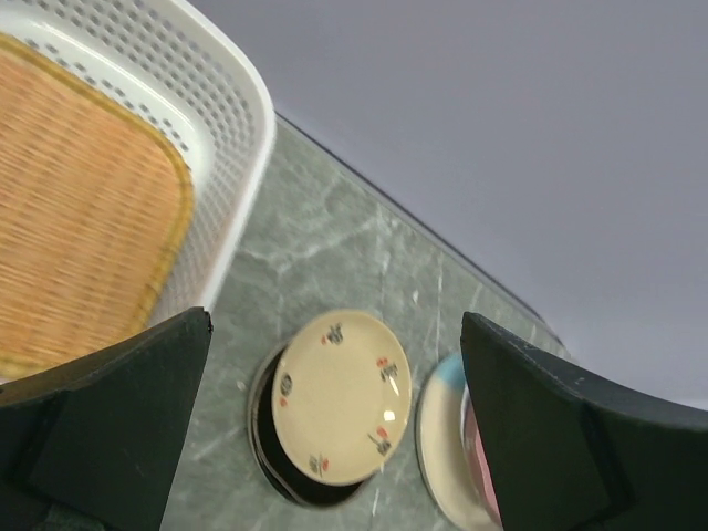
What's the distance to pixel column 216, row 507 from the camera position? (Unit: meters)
Estimated at 0.334 meters.
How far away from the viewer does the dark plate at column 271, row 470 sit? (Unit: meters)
Its depth is about 0.335 meters.
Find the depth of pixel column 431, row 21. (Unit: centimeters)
The depth is 35.0 centimeters.
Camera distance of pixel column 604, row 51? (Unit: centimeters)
That's 33.4 centimeters.
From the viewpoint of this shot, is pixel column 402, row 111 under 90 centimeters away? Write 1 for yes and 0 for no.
1
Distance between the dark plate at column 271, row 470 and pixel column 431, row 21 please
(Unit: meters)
It comes to 0.381 meters.
